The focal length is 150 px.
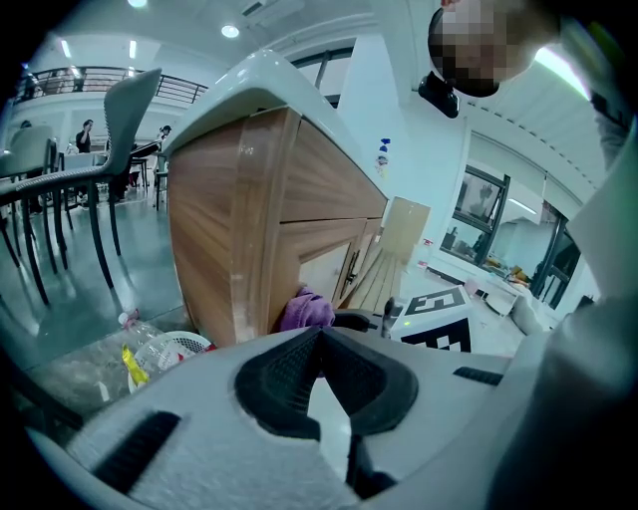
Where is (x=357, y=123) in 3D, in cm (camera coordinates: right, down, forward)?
(72.5, -233.3, 219.7)

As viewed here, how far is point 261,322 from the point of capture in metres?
0.13

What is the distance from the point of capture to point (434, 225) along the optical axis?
6.677 ft

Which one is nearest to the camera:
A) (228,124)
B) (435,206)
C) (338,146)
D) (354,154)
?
(228,124)

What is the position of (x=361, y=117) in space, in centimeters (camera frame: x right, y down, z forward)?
(79.5, -243.5, 213.0)

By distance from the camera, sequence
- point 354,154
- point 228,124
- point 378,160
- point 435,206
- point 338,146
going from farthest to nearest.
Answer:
point 435,206 > point 378,160 > point 354,154 > point 338,146 > point 228,124

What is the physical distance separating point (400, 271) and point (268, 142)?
1992 millimetres

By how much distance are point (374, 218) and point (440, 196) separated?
94.65 inches

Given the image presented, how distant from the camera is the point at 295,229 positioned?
121 mm

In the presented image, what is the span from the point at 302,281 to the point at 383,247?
2.54 metres

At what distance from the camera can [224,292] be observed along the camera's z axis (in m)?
0.14

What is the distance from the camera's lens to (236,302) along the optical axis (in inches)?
5.25

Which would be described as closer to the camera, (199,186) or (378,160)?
(199,186)

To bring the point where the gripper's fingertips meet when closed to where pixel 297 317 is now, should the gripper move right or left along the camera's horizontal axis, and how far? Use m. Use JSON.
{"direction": "left", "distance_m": 0.030}

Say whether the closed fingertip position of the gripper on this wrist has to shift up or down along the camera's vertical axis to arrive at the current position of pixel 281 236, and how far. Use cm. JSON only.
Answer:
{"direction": "up", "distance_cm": 6.4}

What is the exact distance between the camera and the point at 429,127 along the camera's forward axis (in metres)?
1.67

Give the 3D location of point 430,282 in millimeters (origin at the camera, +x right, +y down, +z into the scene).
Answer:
(1526, 430, 1736)

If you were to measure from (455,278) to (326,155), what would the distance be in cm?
300.3

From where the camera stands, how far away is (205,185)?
0.404 ft

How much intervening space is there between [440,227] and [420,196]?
0.59m

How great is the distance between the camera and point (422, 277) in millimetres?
1830

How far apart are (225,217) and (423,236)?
273.6 cm

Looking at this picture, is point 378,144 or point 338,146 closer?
point 338,146

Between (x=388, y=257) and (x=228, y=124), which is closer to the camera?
(x=228, y=124)

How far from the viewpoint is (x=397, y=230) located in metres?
2.29

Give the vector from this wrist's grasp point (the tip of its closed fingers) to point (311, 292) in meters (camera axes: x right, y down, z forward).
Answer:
(-0.016, 0.000, 0.078)

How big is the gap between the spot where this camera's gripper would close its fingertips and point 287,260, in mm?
59
